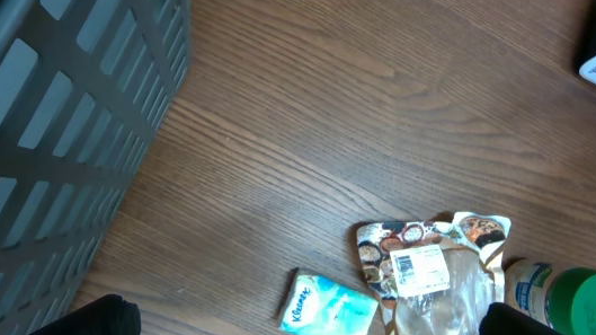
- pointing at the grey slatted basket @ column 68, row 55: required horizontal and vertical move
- 8.1 centimetres to the left / 5.8 centimetres up.
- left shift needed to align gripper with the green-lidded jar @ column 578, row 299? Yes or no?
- No.
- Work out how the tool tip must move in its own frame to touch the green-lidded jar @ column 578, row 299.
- 21.8 centimetres to the right / 13.4 centimetres down / 15.0 centimetres forward.
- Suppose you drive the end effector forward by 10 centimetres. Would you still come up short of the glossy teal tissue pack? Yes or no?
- Yes.
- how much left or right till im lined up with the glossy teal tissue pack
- 2.0 centimetres to the right.
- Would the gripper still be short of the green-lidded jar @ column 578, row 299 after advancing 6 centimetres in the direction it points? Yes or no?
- Yes.
